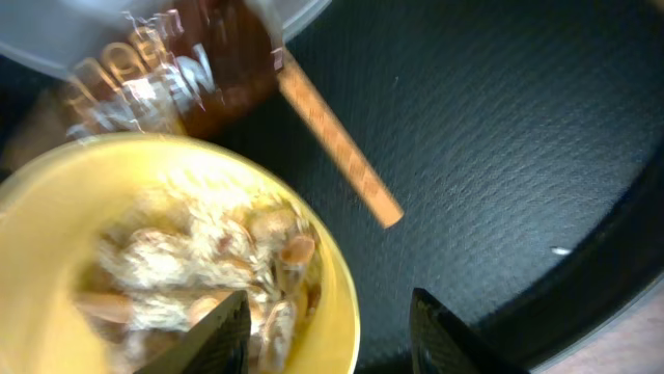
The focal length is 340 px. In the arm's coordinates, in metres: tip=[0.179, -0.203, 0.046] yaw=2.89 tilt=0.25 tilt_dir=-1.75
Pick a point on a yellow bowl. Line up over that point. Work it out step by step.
Yellow bowl: at (63, 195)
Where the gripper would land: (332, 253)
Error right in the image ≈ -0.087 m
Error up in the image ≈ 0.026 m
Image right, in the arm's axes = (cos(yaw), sin(yaw)) = (cos(2.89), sin(2.89)) = (-0.969, 0.249)
Image up, in the arm's axes = (-sin(yaw), cos(yaw)) = (-0.249, -0.969)
Move = error right × image right + error up × image up = -0.087 × (-0.969, 0.249) + 0.026 × (-0.249, -0.969) = (0.078, -0.047) m
New position = tip + move = (0.179, -0.203) + (0.078, -0.047) = (0.257, -0.250) m
Length of the move = √(0.078² + (-0.047)²) = 0.091 m
Already lined up (within 0.02 m)? 0.091 ≥ 0.02, so no
